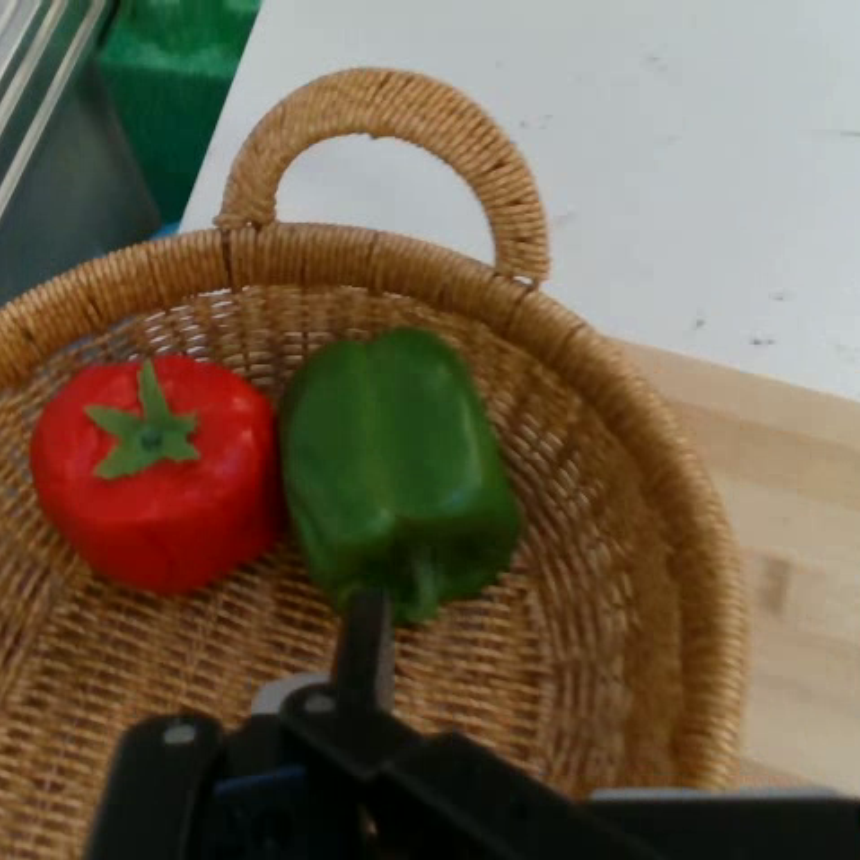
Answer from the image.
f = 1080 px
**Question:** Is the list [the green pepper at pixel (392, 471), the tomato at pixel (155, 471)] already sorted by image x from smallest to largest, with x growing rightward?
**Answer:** no

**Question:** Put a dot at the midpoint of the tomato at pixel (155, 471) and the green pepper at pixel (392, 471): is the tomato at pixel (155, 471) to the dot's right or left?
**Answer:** left

